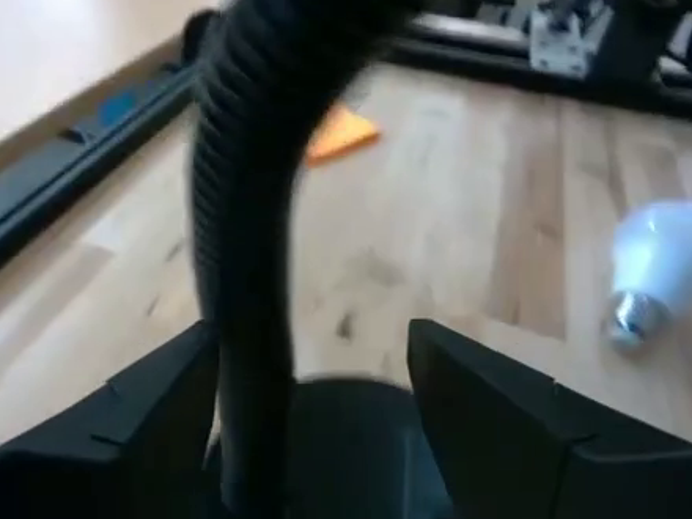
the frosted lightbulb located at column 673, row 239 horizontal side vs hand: right
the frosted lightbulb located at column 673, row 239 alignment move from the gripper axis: right: 20.1 centimeters; down: 2.9 centimeters
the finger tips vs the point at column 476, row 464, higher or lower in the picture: higher
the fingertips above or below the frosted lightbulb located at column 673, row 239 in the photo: below
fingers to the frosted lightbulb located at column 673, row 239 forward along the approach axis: 15.7 centimeters
